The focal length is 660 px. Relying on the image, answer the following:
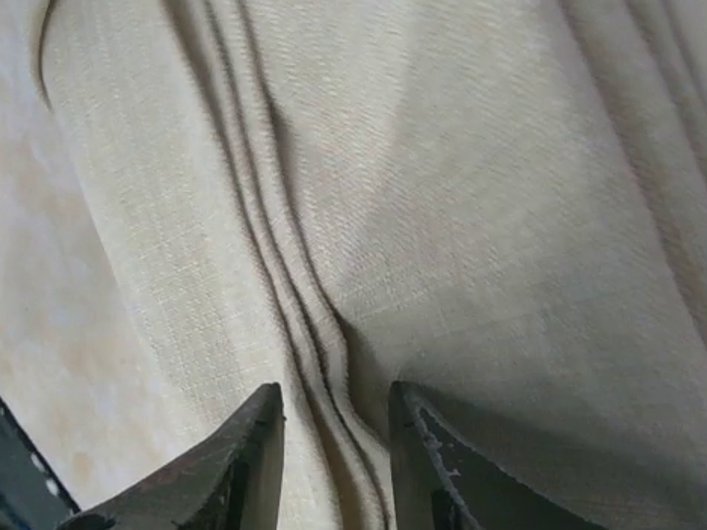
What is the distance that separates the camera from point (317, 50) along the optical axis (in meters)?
0.148

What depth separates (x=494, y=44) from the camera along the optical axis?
0.116 m

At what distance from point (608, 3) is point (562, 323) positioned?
53mm

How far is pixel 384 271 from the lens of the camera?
0.145 metres

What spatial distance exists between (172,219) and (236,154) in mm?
38

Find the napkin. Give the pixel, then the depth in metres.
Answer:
(470, 166), 0.125 metres

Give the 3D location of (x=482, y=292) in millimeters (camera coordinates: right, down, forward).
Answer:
(25, 5, 128)

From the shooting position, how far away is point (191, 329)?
0.645ft

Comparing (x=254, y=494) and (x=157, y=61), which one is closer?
(x=254, y=494)

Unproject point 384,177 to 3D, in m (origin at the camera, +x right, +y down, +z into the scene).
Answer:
(0.007, -0.019, 0.141)

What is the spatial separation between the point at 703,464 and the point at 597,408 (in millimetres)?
19

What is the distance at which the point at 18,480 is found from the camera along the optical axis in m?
0.348

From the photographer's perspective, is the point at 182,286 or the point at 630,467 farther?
the point at 182,286

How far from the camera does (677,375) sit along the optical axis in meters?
0.105

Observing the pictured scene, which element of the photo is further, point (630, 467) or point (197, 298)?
point (197, 298)

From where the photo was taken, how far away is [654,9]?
0.331ft

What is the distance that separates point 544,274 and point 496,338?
0.058ft

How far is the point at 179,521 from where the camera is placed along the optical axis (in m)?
0.071
